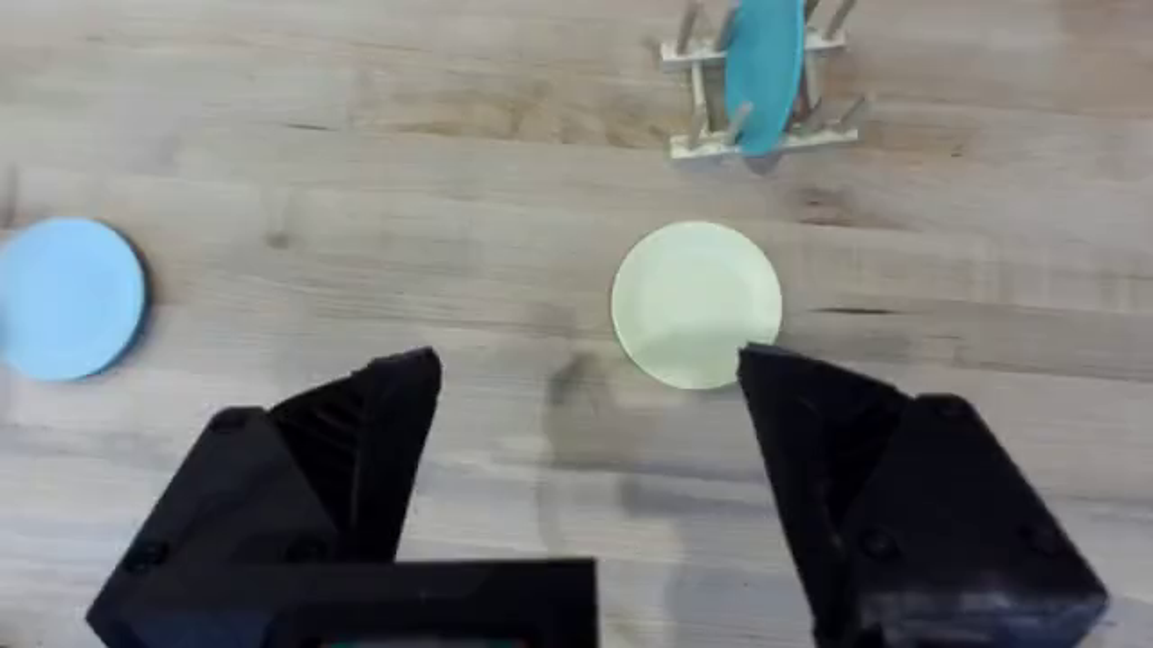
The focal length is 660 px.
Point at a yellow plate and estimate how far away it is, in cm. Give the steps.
Location: (696, 303)
Opposite edges: (635, 363), (753, 244)
Size in the image = √((753 − 635)² + (363 − 244)²) = 168 px
Physical size ≈ 11.4 cm
Distance = focal length × physical size / size in the image = 660 × 11.4 / 168 = 44.8 cm
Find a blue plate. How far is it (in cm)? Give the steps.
Location: (69, 297)
Opposite edges: (76, 218), (76, 380)
Size in the image = 380 − 218 = 162 px
Physical size ≈ 11.5 cm
Distance = focal length × physical size / size in the image = 660 × 11.5 / 162 = 46.9 cm
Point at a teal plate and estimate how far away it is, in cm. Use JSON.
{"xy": [764, 69], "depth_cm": 39.3}
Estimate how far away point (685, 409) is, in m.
0.45
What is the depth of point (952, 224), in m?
0.45
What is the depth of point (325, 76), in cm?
47.6
